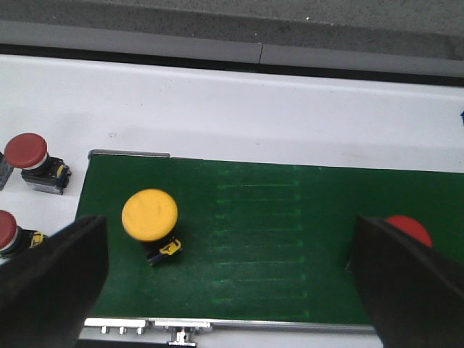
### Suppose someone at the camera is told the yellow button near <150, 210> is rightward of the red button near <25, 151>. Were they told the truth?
yes

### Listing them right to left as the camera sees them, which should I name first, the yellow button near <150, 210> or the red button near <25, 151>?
the yellow button

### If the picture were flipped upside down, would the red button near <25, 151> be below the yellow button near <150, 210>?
yes

